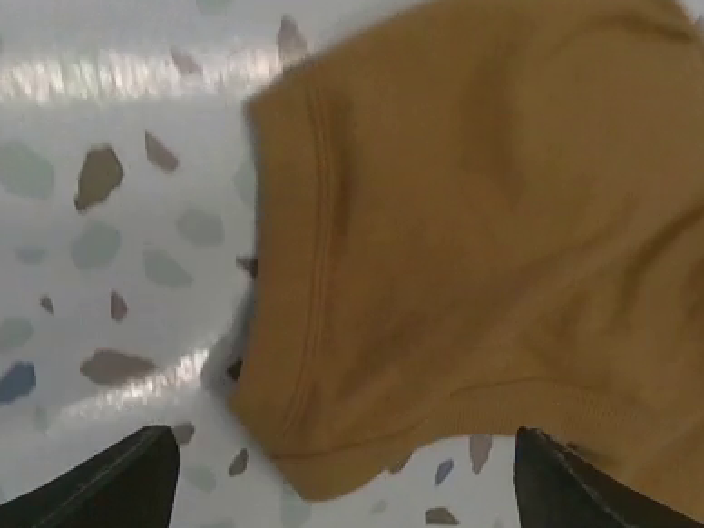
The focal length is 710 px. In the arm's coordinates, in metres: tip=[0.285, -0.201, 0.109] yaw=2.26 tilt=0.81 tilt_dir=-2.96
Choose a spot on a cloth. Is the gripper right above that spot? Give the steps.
Cloth: pixel (534, 218)
Spot straight below the gripper: (217, 353)
Offset right in the picture ≈ 0.109 m
Offset up in the picture ≈ 0.045 m
Picture right, in the arm's axes = (cos(yaw), sin(yaw)) = (cos(2.26), sin(2.26)) = (-0.636, 0.772)
Picture up, in the arm's axes = (-sin(yaw), cos(yaw)) = (-0.772, -0.636)
Move = offset right · picture right + offset up · picture up = 0.109 · (-0.636, 0.772) + 0.045 · (-0.772, -0.636) = (-0.104, 0.056) m
Goal = tip + move = (0.285, -0.201) + (-0.104, 0.056) = (0.181, -0.145) m
Distance to move = √((-0.104)² + 0.056²) = 0.118 m
Lined up (within 0.02 m)? 0.118 ≥ 0.02, so no
